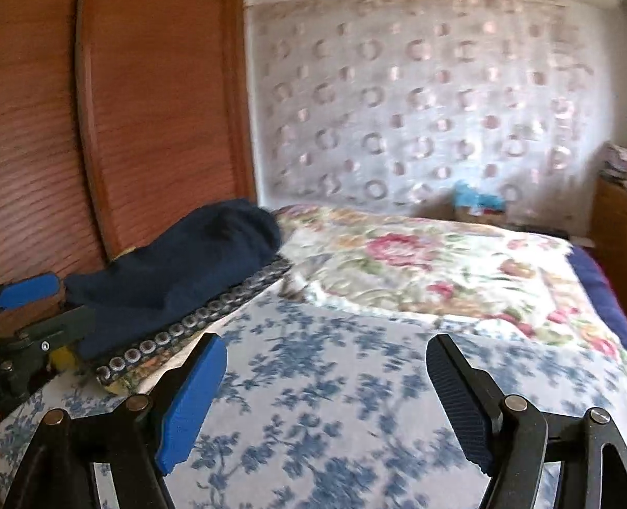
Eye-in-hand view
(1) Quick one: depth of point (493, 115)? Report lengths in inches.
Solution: 60
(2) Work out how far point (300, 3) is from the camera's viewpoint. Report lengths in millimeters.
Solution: 1649
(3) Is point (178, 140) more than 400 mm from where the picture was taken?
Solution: Yep.
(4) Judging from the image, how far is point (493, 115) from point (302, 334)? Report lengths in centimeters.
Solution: 180
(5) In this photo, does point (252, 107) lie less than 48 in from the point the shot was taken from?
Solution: Nope.
